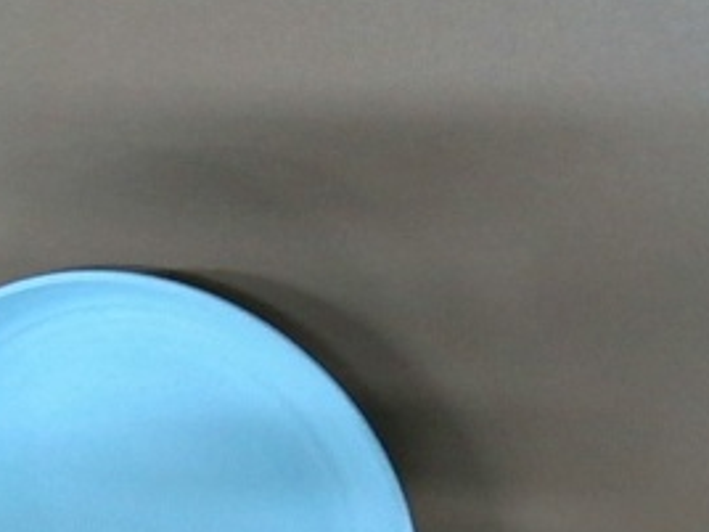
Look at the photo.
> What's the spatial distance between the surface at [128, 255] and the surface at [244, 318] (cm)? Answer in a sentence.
The Euclidean distance from the surface at [128, 255] to the surface at [244, 318] measures 5.2 centimeters.
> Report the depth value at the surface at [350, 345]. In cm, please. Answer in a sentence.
From the lens, the surface at [350, 345] is about 33.7 centimeters away.
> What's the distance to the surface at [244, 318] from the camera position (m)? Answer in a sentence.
The surface at [244, 318] has a depth from the camera of 0.324 meters.
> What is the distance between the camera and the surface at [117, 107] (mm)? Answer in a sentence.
The distance between the lens and the surface at [117, 107] is 339 millimeters.
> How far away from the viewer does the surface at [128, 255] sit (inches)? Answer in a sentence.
Measured from the camera, the surface at [128, 255] is 13.7 inches away.
